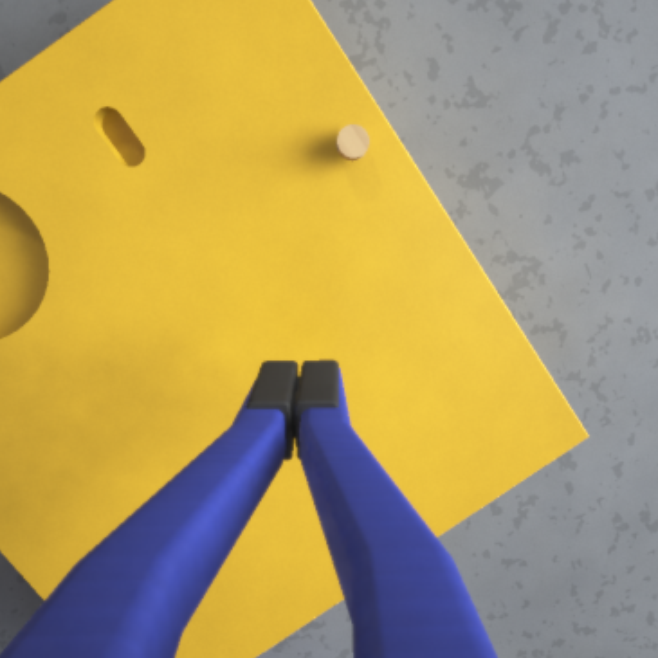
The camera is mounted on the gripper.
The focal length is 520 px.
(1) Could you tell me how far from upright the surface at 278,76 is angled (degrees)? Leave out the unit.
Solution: 90
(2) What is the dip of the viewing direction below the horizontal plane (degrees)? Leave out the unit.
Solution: 79
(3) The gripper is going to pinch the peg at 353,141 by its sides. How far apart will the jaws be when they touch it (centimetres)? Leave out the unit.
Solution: 1
